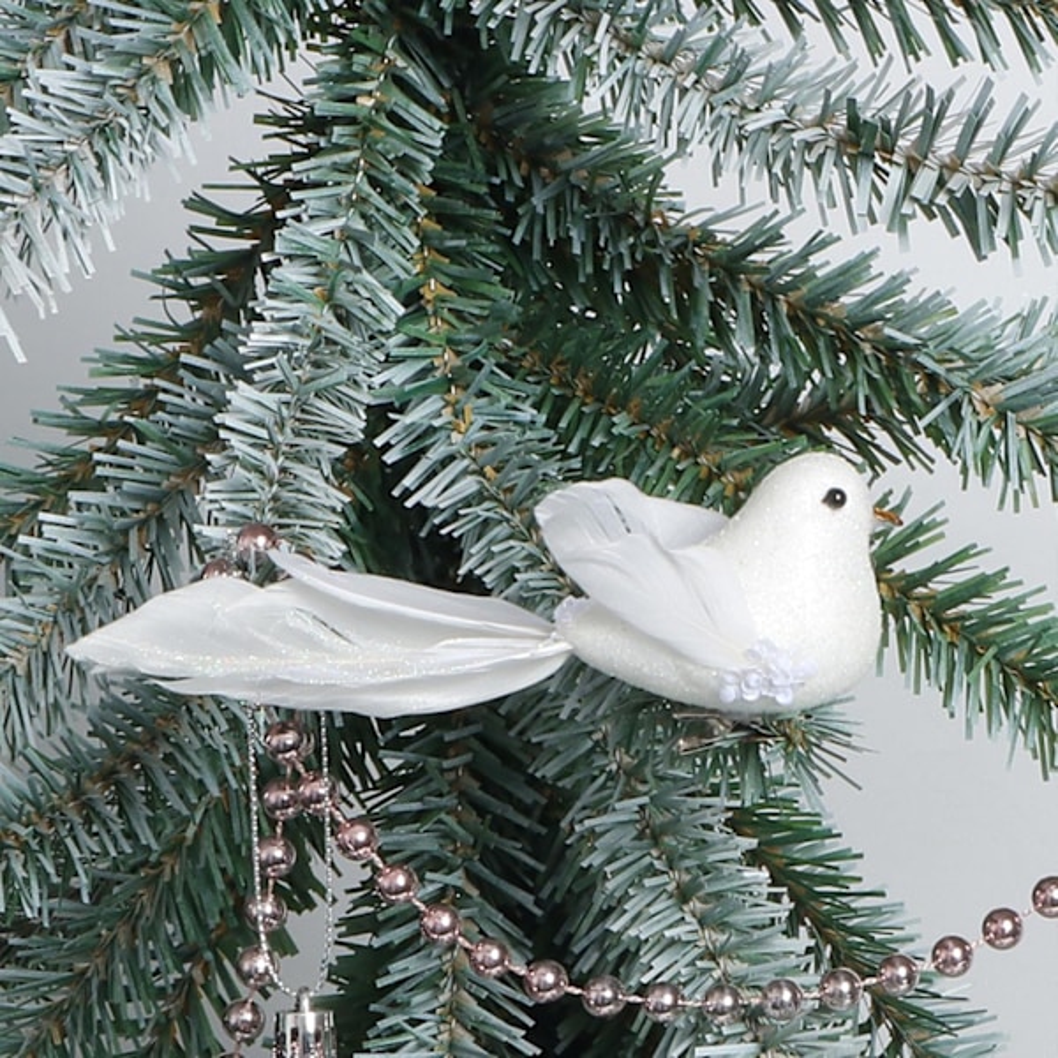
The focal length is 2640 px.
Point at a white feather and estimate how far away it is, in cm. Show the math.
Location: (330, 644)
Endpoints: (80, 640), (566, 651)
Size in the image = √((566 − 80)² + (651 − 640)²) = 486 px
Real size ≈ 10.6 cm
Depth = focal length × real size / size in the image = 2640 × 10.6 / 486 = 57.6 cm
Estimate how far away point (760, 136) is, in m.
0.596
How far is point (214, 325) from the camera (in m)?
0.673
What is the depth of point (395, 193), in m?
0.629
